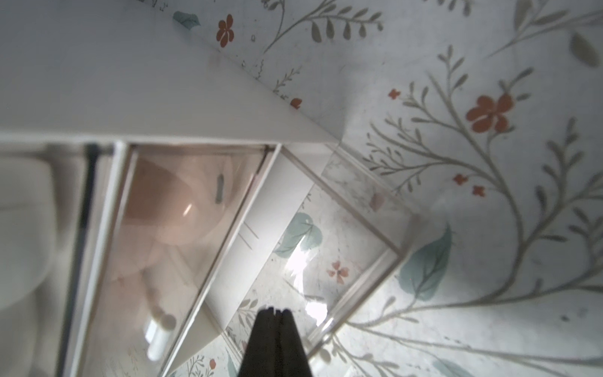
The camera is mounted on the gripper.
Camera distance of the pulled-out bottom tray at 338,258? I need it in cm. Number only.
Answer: 13.2
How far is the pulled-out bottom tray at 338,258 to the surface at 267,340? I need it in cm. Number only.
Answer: 6.3
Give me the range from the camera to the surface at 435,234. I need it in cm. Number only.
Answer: 10.8
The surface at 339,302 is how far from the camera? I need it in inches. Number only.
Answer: 5.3
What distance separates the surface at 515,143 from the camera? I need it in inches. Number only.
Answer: 3.7
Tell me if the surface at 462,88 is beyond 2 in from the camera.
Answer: yep
